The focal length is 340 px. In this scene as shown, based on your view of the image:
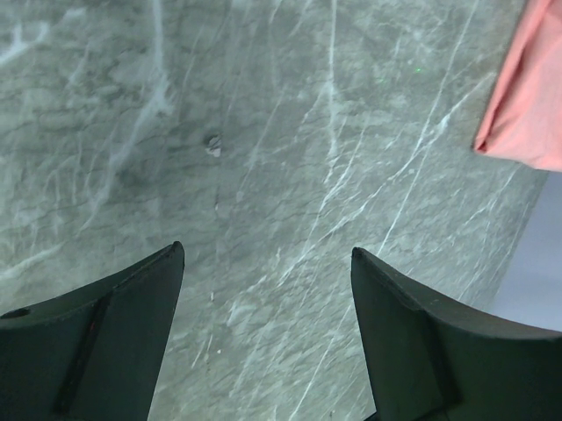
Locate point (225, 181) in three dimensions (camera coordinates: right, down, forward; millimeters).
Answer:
(-33, -19, 209)

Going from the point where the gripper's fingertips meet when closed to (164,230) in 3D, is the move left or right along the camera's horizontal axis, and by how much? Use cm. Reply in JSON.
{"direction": "left", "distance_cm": 6.1}

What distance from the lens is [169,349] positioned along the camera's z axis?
23.6 centimetres

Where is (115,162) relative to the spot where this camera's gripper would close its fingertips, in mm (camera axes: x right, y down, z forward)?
(-75, -42, 20)

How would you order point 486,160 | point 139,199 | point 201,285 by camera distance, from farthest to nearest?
point 486,160, point 201,285, point 139,199

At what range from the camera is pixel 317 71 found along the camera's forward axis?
0.712 feet

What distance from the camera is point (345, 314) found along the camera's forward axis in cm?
35.4

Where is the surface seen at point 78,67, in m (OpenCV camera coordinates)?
(-0.086, -0.063, 0.146)

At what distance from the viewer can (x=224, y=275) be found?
0.238m

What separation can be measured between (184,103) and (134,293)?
11.2cm

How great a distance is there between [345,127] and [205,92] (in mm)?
111

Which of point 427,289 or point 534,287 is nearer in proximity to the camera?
point 427,289

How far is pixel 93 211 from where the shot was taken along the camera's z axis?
0.565 ft

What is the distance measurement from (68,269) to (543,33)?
46.9 cm

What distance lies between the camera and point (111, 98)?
157mm

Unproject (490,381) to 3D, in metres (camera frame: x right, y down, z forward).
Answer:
(0.033, 0.027, 0.054)

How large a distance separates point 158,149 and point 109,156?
0.024 m

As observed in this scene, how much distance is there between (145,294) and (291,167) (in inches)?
5.84

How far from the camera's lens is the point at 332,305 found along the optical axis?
332mm

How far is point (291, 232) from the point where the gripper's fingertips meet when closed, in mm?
112

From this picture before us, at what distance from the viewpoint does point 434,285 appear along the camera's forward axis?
45.9 cm

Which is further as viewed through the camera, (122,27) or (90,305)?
(122,27)

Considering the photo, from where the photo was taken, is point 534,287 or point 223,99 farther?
point 534,287

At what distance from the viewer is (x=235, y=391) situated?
29.7 cm

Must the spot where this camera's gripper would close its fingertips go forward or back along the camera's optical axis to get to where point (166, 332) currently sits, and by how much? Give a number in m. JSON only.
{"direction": "back", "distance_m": 0.020}

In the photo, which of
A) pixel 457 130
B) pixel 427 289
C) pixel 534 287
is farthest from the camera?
pixel 534 287

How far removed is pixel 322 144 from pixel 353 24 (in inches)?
3.07
